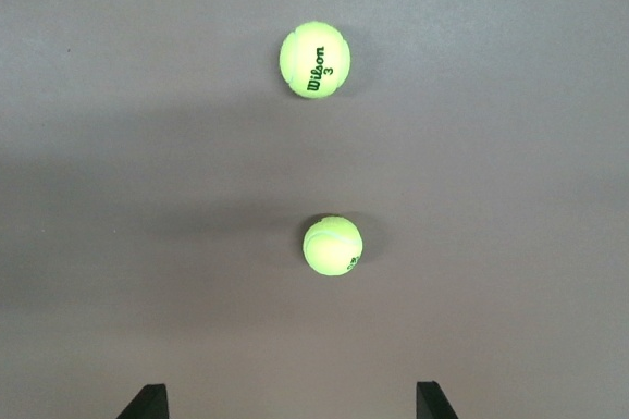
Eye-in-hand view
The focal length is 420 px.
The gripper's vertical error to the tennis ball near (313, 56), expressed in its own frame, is 0.198 m up.
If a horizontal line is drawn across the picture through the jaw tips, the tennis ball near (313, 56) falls above it.
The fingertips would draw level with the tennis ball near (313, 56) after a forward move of 0.246 m.
